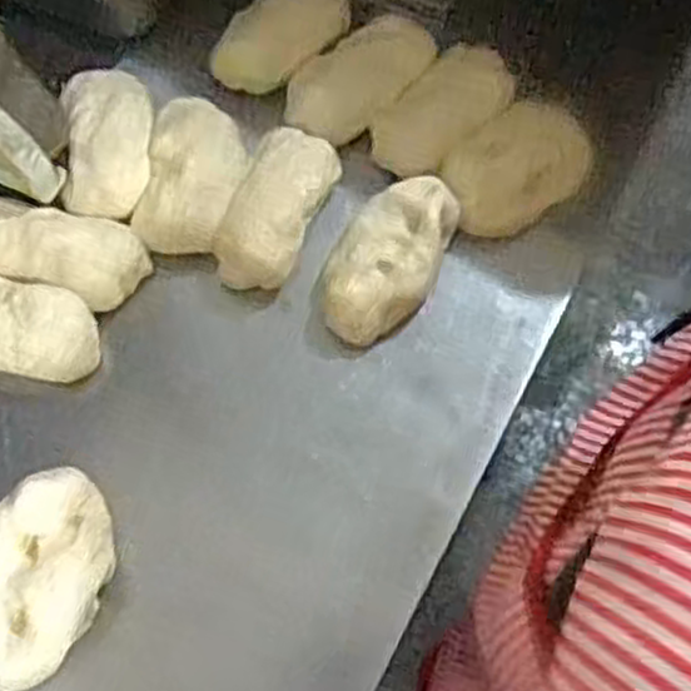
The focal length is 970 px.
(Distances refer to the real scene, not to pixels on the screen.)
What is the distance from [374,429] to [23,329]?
19.2 cm

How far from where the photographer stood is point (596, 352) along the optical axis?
4.590 feet

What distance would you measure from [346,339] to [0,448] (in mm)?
197

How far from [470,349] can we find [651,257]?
0.997m

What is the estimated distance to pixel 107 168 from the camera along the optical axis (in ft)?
1.744

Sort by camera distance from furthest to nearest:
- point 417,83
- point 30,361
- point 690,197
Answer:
point 690,197 → point 417,83 → point 30,361

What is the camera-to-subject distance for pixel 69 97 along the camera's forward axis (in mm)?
545

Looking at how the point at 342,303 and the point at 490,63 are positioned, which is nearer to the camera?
the point at 342,303

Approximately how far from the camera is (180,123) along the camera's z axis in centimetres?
54.0

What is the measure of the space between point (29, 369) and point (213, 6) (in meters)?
0.306

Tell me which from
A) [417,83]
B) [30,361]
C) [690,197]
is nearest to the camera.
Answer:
[30,361]

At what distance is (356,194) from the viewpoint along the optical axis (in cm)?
56.3

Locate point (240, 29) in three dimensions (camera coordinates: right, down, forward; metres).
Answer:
(-0.061, -0.184, 0.565)

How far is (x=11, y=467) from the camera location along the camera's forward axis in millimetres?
514

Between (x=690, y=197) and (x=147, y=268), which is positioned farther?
(x=690, y=197)

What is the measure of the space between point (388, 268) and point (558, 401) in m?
0.887

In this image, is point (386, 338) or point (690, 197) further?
point (690, 197)

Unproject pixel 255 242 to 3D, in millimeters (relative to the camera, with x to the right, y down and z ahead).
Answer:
(-48, -55, 513)

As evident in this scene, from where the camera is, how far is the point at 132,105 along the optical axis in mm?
539

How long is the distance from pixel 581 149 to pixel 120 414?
293 millimetres

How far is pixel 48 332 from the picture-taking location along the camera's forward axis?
50.1 cm

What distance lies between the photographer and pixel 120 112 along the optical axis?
20.87 inches

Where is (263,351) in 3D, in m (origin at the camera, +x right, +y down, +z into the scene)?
(-0.045, 0.003, 0.533)
